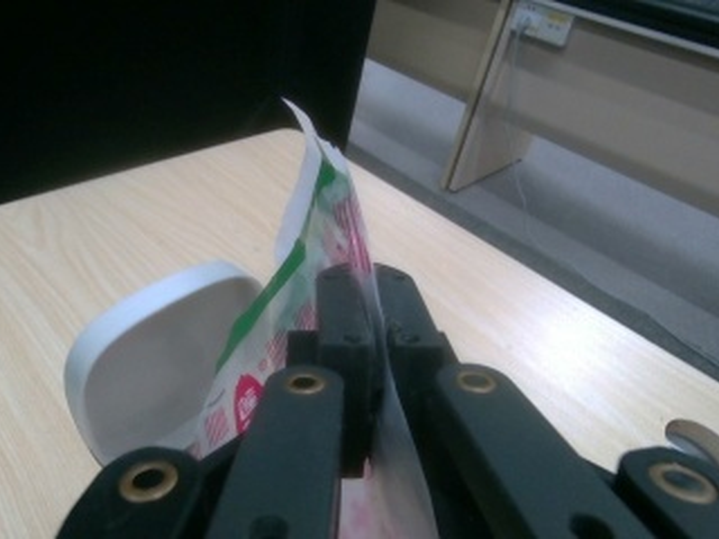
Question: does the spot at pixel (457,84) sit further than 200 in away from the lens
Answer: No.

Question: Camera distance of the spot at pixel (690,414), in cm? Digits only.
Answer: 40.1

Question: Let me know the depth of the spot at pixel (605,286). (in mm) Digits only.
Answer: 1688

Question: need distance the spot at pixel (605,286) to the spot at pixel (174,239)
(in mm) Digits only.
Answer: 1591

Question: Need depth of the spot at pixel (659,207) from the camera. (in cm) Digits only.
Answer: 217.6

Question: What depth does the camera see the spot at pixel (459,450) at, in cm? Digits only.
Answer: 6.2

